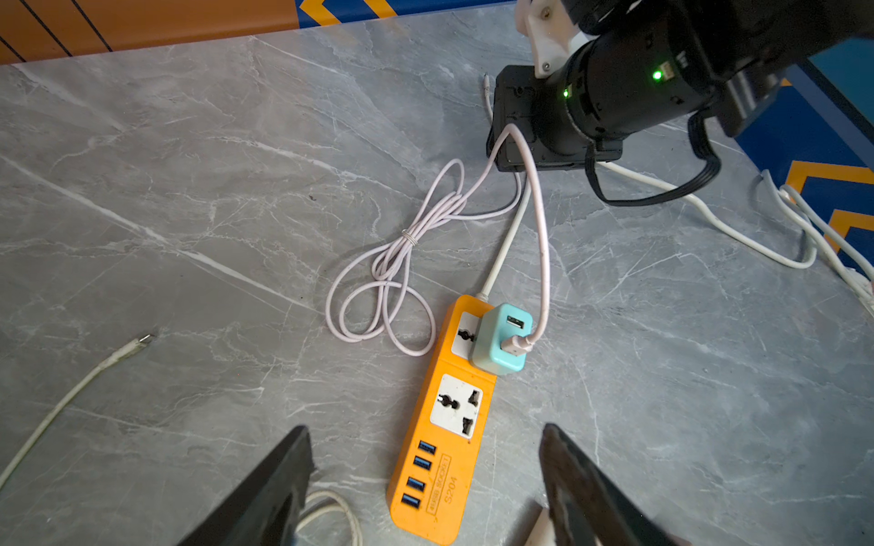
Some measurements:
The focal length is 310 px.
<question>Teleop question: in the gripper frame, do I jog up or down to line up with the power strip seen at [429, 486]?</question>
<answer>down</answer>
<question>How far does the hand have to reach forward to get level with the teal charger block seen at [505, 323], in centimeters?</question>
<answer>10.9 cm</answer>
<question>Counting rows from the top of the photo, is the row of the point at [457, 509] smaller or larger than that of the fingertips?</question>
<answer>larger</answer>
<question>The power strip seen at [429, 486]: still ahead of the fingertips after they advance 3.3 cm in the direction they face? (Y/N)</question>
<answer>Y</answer>
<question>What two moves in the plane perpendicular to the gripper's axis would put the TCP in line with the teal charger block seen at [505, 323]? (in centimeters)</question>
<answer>right by 5.3 cm, down by 3.8 cm</answer>
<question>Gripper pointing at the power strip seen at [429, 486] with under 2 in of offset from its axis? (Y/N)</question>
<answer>N</answer>
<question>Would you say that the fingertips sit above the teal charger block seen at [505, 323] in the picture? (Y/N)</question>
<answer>N</answer>
